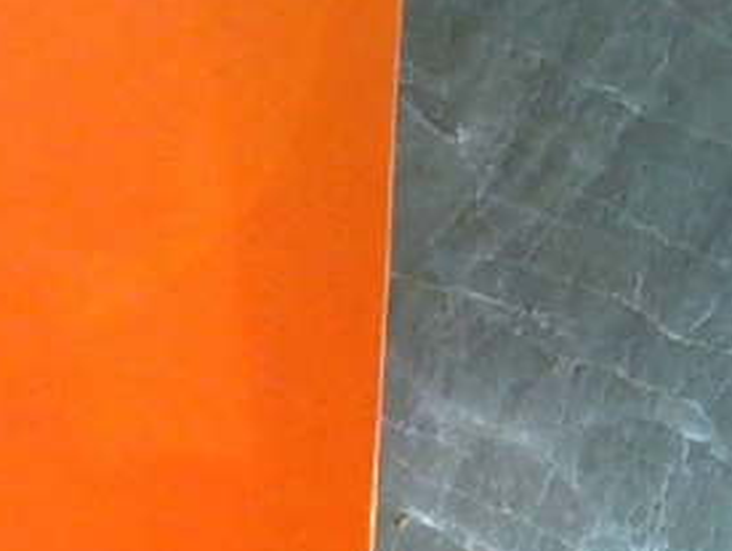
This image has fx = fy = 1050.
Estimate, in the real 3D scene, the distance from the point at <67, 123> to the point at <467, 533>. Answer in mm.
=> roughly 66 millimeters
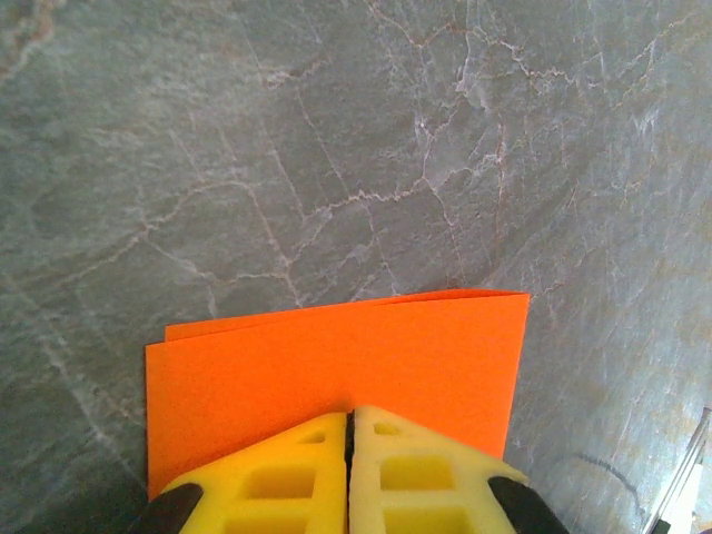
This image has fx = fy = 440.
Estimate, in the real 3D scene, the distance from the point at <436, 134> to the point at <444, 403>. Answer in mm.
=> roughly 63 millimeters
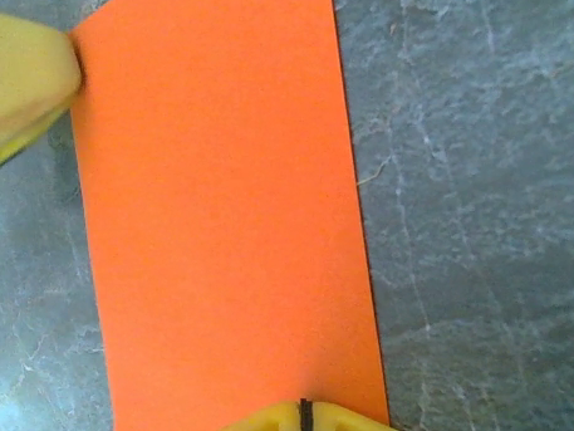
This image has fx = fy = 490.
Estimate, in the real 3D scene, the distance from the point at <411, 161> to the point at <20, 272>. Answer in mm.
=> roughly 175 millimeters
